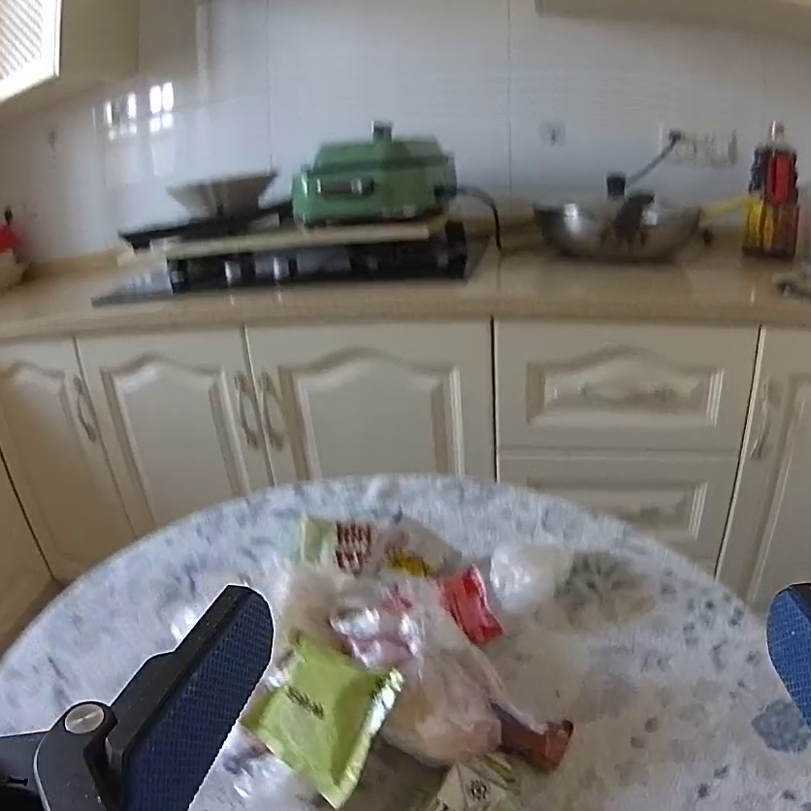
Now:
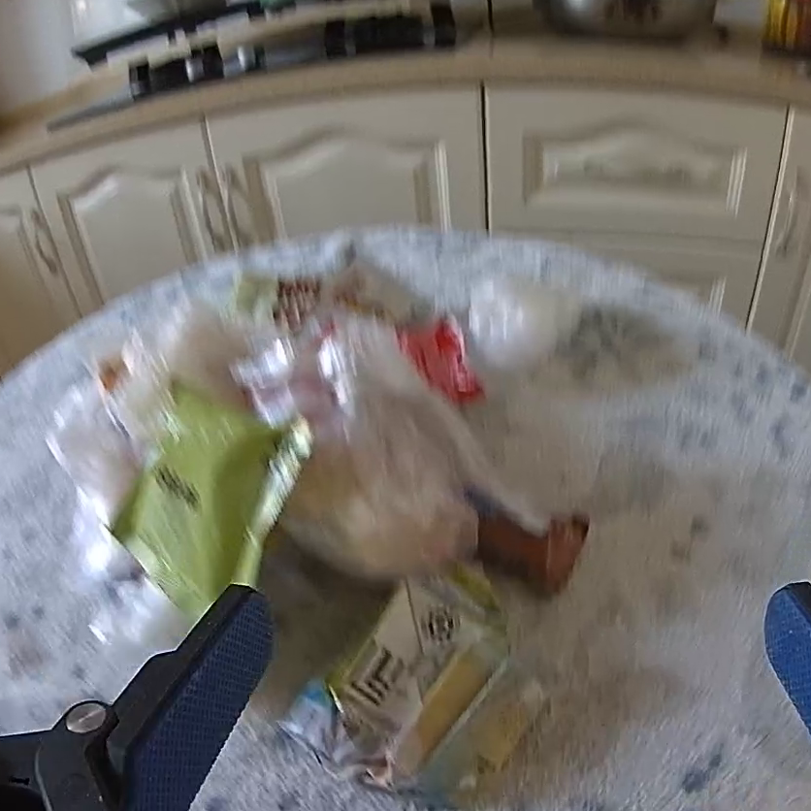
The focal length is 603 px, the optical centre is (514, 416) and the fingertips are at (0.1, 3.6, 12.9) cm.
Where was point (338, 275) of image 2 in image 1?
[387, 529]
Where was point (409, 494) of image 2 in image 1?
[459, 712]
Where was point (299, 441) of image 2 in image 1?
[394, 683]
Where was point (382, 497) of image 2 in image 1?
[443, 715]
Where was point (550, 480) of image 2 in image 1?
[548, 695]
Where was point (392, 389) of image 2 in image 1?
[446, 646]
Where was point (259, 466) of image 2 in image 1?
[367, 696]
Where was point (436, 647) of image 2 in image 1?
[476, 803]
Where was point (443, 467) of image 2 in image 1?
[480, 694]
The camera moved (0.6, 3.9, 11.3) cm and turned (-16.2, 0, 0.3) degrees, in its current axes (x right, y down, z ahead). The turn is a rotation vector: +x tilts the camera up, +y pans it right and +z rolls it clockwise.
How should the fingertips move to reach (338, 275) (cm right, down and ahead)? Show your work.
Match in image 1: (387, 529)
Lens distortion: too large to triangulate
Estimated depth ~ 31.3 cm
Right of the camera ~ -9.6 cm
Down from the camera ~ -7.7 cm
From the fingertips = (right, down, depth) - fingertips = (-9.6, -7.7, 31.3) - (0.1, 3.6, 12.9) = (-9.7, -11.3, 18.4) cm
Between the fingers? no
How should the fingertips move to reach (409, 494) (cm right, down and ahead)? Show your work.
Match in image 1: (459, 712)
Lens distortion: too large to triangulate
Estimated depth ~ 17.7 cm
Right of the camera = (x - centre x) * depth / focal length = (409 - 514) * 17.7 / 603 = -3.1 cm
Down from the camera = (y - centre y) * depth / focal length = (494 - 416) * 17.7 / 603 = 2.3 cm
From the fingertips = (right, down, depth) - fingertips = (-3.1, 2.3, 17.7) - (0.1, 3.6, 12.9) = (-3.2, -1.3, 4.8) cm
Between the fingers? no
